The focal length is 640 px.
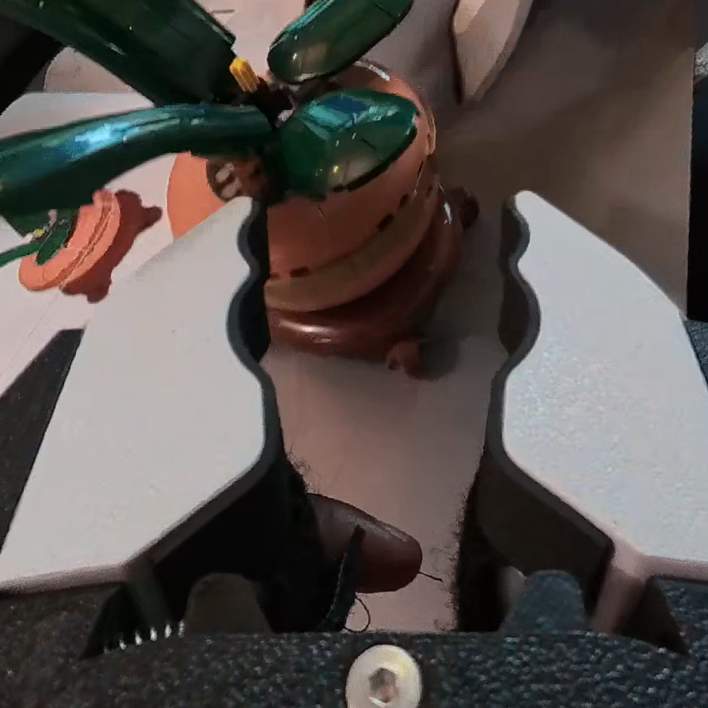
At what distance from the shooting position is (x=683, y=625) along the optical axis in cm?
6.1

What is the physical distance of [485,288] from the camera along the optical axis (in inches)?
8.49

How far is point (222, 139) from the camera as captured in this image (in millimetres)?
135

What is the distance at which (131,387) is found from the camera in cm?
8.6

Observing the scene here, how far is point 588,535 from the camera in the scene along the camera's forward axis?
0.222 feet

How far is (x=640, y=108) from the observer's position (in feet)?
0.74

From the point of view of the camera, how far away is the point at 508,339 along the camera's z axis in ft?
0.36
